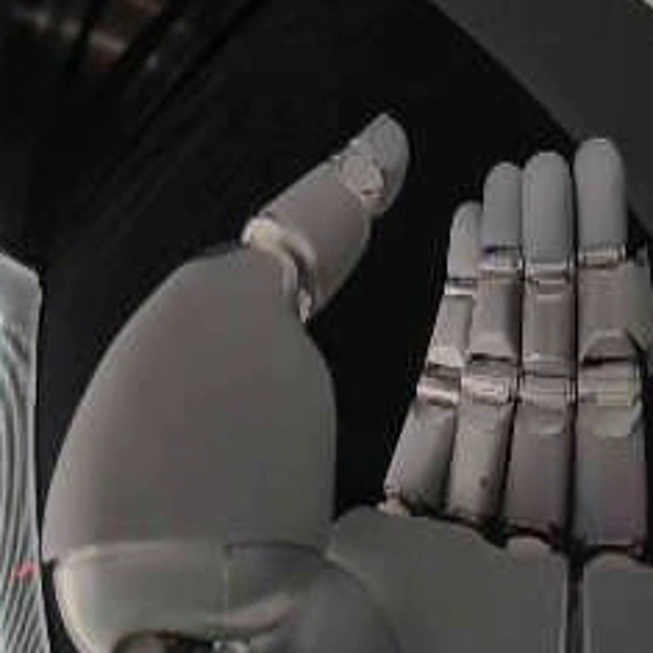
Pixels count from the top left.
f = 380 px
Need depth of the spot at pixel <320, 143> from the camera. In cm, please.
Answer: 87.0 centimetres.
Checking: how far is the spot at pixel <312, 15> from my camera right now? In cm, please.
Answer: 99.3 centimetres.
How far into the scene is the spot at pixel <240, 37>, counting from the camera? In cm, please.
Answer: 111.9 centimetres.
